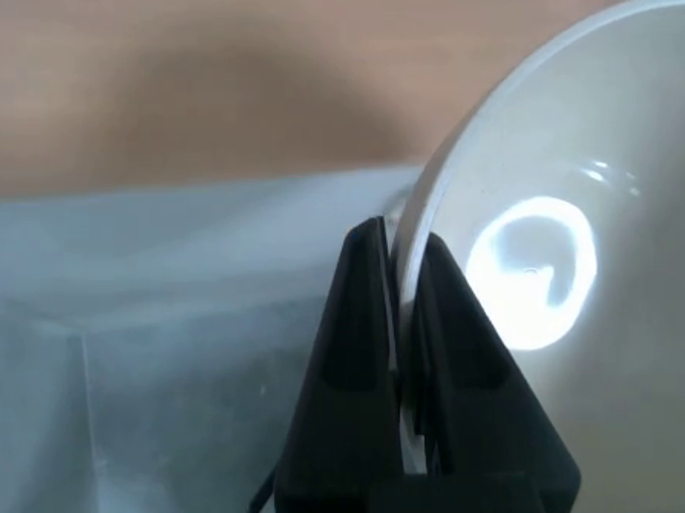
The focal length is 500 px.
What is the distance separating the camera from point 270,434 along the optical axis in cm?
92.6

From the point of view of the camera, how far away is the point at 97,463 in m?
0.85

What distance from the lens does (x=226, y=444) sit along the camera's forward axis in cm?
90.5

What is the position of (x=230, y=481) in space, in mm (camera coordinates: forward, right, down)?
(898, -201, 407)

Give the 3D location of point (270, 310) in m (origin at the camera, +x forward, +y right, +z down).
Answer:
(0.956, -0.136, 0.102)

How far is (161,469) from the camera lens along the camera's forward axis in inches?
34.42

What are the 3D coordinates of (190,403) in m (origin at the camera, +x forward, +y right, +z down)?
(0.900, -0.271, 0.264)

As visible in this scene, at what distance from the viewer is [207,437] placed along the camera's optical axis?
0.90 meters

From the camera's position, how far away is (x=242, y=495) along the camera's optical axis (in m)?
0.90

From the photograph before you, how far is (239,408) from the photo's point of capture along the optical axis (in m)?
0.92

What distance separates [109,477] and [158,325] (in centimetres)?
26.6

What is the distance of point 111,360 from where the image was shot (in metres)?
0.88

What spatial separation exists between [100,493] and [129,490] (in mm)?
46

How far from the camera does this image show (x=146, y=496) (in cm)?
86.3

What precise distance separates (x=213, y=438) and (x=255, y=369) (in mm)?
141

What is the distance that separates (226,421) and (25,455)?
1.161ft
